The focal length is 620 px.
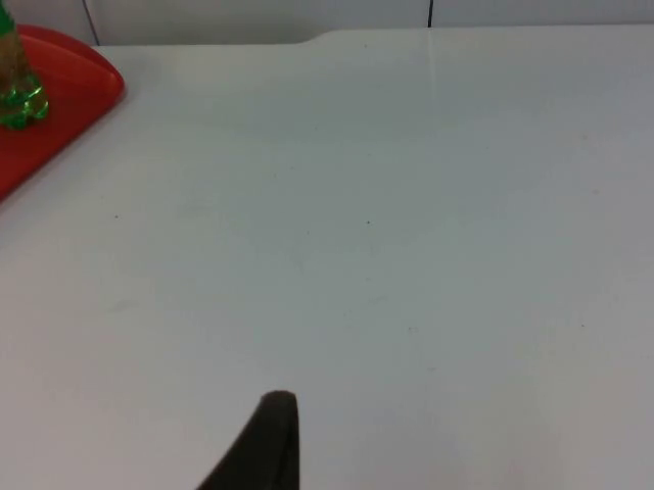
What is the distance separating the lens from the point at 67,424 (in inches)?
16.46

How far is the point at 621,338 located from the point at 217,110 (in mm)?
427

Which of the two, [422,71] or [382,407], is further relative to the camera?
[422,71]

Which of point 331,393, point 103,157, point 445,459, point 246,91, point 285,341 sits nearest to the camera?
point 445,459

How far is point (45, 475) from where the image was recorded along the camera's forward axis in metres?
0.396

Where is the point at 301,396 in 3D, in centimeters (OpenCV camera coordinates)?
(-1.6, 9.1, 42.2)

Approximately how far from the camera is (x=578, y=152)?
1.867ft

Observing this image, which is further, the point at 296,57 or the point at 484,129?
the point at 296,57

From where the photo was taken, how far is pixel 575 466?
0.383 m

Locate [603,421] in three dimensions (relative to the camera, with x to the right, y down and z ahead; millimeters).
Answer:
(177, 101, 402)

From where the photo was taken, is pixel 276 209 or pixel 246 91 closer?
pixel 276 209

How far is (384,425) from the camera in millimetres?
406

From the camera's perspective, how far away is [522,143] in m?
0.581

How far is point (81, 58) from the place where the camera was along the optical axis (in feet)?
2.150

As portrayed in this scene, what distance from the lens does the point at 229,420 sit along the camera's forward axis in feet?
1.357

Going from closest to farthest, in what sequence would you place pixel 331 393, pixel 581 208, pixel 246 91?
pixel 331 393
pixel 581 208
pixel 246 91

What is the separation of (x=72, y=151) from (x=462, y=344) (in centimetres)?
41.1

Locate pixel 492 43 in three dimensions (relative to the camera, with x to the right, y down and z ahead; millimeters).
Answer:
(183, -243, 692)

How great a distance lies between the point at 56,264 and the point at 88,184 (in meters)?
0.096

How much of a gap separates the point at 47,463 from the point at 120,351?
0.287 ft

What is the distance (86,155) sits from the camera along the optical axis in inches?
23.59

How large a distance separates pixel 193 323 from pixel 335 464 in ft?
0.500

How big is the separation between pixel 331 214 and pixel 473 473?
0.241 meters
